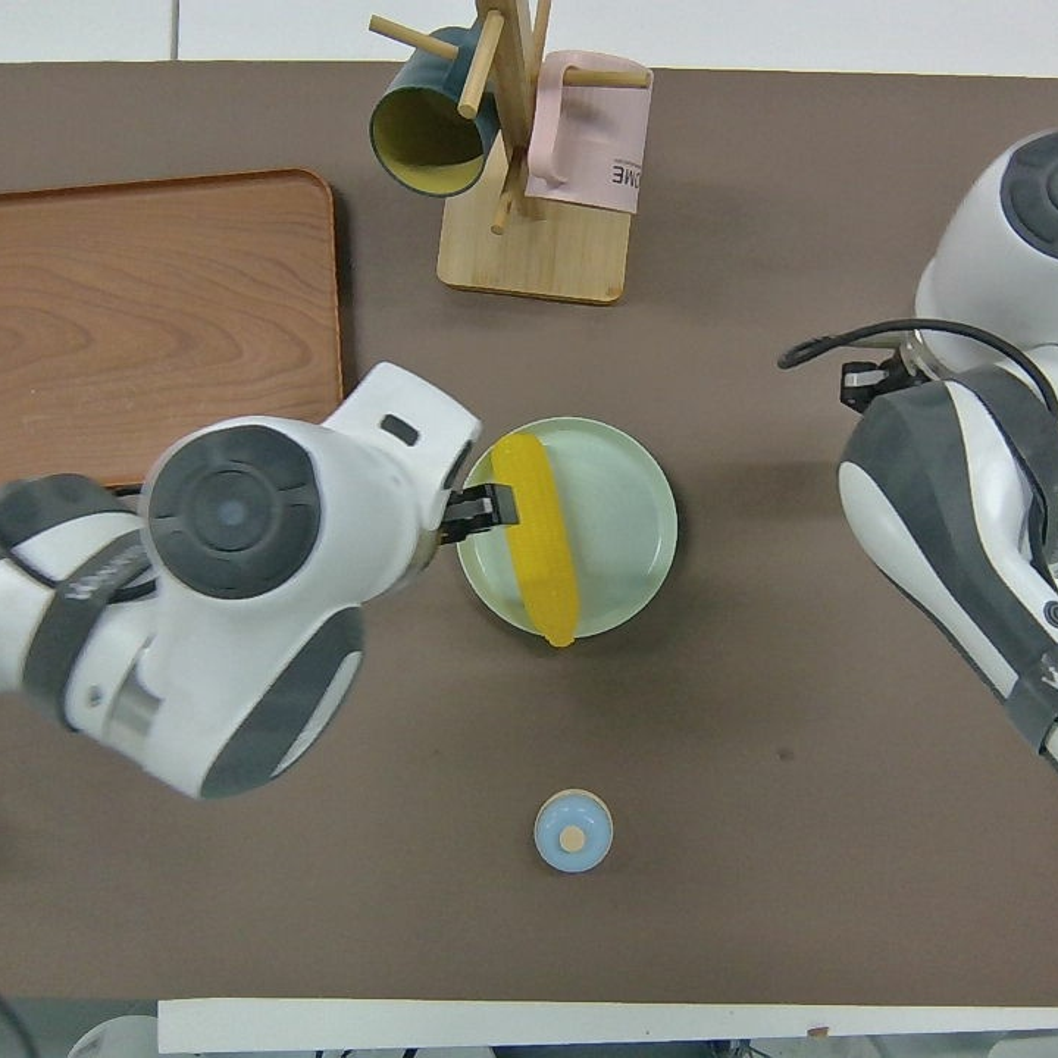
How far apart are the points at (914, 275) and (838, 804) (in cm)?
45.8
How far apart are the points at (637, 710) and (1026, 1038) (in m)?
0.467
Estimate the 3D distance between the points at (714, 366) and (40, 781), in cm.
65.9
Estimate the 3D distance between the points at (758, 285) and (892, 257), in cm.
11.9
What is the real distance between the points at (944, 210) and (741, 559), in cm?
35.5
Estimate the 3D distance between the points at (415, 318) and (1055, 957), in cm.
75.4
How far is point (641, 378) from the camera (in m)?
0.866
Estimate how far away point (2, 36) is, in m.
0.890
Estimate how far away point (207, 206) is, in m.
0.874
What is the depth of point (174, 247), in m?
0.871
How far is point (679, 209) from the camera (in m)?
0.880
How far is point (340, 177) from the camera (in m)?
0.880
